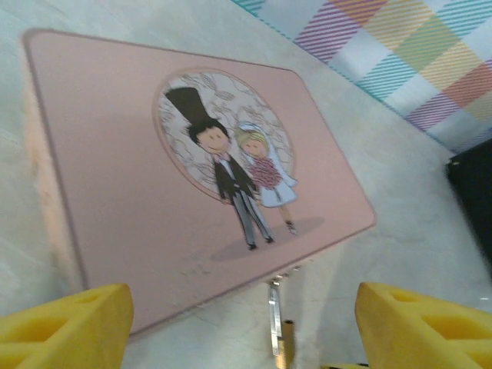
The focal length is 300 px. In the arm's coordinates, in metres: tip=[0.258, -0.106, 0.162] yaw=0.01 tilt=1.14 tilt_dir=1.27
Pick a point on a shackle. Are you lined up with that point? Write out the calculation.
Shackle: at (275, 312)
Spot straight below the gripper: (166, 327)
Offset right in the picture ≈ 0.119 m
Offset up in the picture ≈ 0.031 m
Picture right, in the arm's axes = (cos(yaw), sin(yaw)) = (cos(0.01), sin(0.01)) = (1.000, 0.010)
Picture up, in the arm's axes = (-sin(yaw), cos(yaw)) = (-0.010, 1.000)
Move = offset right × picture right + offset up × picture up = 0.119 × (1.000, 0.010) + 0.031 × (-0.010, 1.000) = (0.119, 0.032) m
Goal = tip + move = (0.258, -0.106) + (0.119, 0.032) = (0.377, -0.074) m
Length of the move = √(0.119² + 0.032²) = 0.123 m
Lined up (within 0.02 m)? 0.123 ≥ 0.02, so no
